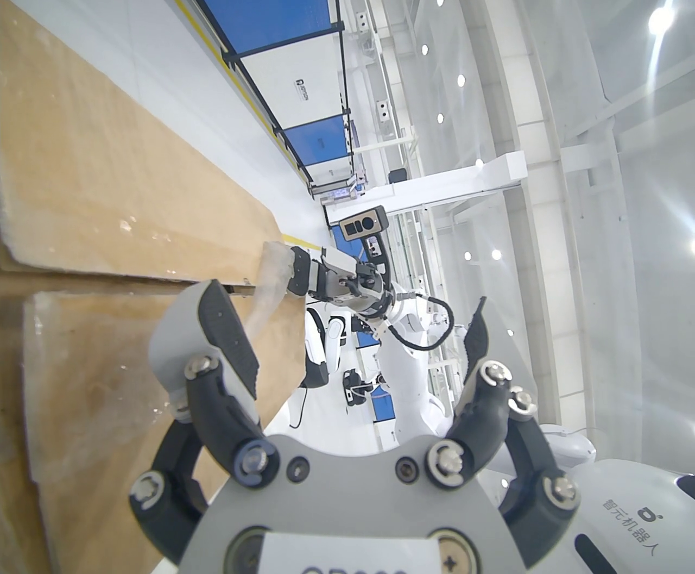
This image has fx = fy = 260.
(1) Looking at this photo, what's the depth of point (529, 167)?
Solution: 445cm, roughly.
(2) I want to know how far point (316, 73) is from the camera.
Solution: Looks like 274cm.
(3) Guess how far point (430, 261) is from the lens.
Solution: Point (430, 261) sits about 684cm away.
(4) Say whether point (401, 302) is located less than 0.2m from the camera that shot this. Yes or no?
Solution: No
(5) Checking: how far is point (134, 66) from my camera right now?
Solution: Around 116cm.
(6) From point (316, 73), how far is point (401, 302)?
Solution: Estimated: 336cm.
